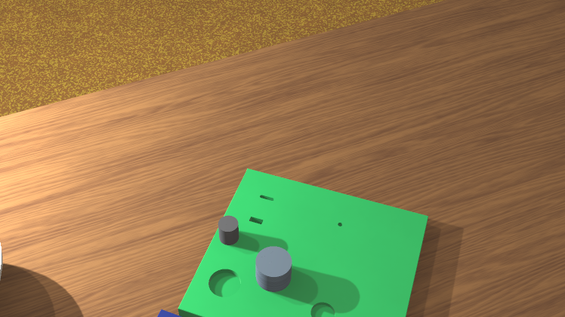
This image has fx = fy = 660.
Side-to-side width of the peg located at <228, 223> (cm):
2.1 cm
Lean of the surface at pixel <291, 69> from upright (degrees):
90 degrees
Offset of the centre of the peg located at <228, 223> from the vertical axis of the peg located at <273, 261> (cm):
6.9 cm
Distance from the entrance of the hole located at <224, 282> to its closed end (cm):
0.7 cm
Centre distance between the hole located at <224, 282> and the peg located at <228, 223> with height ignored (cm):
5.7 cm
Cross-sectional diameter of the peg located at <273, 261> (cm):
3.6 cm
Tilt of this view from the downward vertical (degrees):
43 degrees
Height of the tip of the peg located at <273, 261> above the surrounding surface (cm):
2.7 cm
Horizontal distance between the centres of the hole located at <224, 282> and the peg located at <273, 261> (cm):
5.0 cm
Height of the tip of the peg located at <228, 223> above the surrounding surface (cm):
2.4 cm
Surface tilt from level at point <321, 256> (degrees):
0 degrees
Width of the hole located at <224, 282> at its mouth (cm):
3.3 cm
